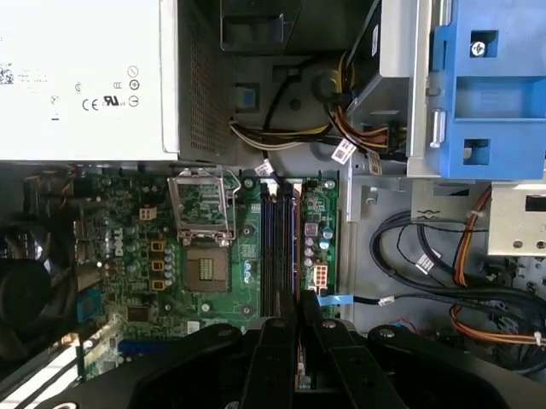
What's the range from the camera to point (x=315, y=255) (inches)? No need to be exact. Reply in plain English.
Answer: In this image, the depth of point (x=315, y=255) is roughly 12 in.
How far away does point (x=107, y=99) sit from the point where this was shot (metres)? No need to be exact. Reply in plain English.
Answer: The camera sees point (x=107, y=99) at a depth of 0.16 m.
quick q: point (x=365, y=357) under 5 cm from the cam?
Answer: no
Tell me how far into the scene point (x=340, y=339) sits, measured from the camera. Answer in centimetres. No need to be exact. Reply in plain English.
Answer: The camera sees point (x=340, y=339) at a depth of 11 cm.
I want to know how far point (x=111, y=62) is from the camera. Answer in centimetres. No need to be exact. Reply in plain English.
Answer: The camera is separated from point (x=111, y=62) by 16 cm.
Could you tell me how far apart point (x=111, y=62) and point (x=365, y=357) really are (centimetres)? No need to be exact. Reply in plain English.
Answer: Point (x=111, y=62) and point (x=365, y=357) are 16 cm apart.
